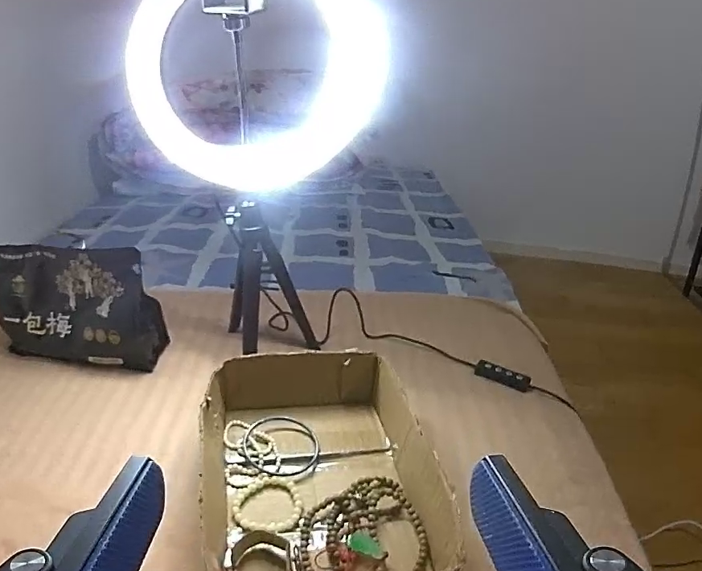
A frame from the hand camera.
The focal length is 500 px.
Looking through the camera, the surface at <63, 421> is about 44.6 cm away.
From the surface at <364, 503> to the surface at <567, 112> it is 171.8 cm.
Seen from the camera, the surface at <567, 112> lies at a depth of 165.1 cm.
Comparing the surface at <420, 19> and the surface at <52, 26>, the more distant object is the surface at <420, 19>.
